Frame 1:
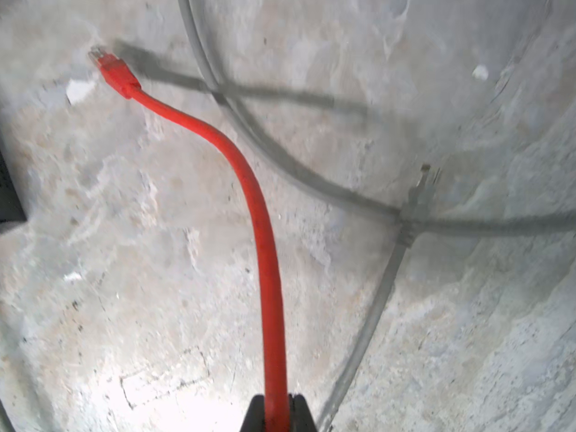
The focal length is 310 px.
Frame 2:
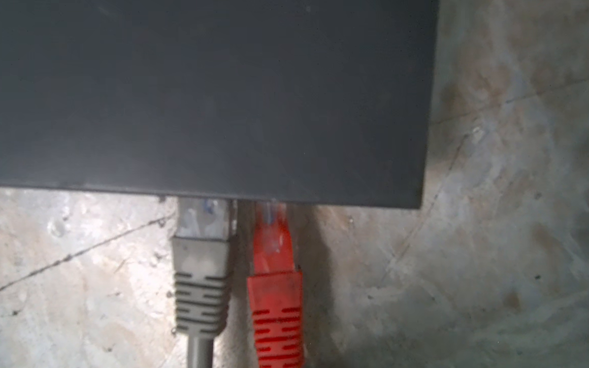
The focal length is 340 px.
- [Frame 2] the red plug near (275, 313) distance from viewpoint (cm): 8.2
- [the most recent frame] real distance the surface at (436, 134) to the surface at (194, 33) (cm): 6.1
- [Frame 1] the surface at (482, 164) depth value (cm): 18.6
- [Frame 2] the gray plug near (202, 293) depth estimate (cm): 7.7
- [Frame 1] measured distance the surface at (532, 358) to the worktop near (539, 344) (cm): 0.8
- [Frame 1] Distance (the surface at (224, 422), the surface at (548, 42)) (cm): 27.9
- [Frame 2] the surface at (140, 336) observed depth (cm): 9.7
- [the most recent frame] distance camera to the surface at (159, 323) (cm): 9.7
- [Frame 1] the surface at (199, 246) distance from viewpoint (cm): 18.9
